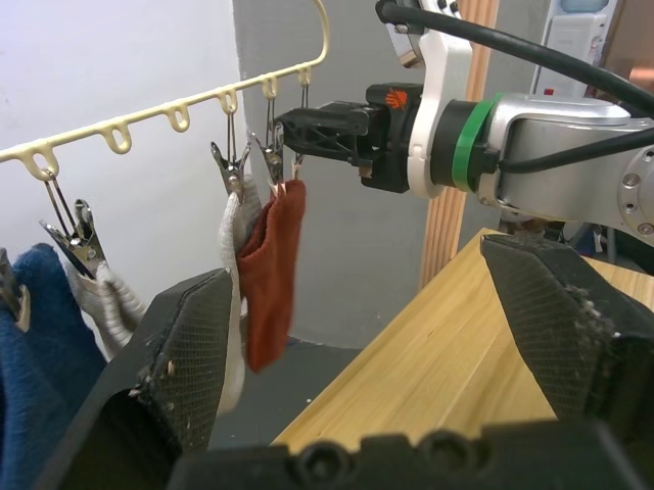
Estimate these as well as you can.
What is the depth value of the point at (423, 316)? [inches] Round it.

Around 17 inches

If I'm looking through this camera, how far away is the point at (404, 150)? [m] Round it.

Around 0.22 meters

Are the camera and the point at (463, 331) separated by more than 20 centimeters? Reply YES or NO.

YES

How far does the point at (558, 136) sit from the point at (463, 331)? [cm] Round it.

Around 27 centimeters

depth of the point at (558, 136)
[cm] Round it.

Around 18 centimeters

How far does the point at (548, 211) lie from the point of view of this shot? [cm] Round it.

Around 19 centimeters

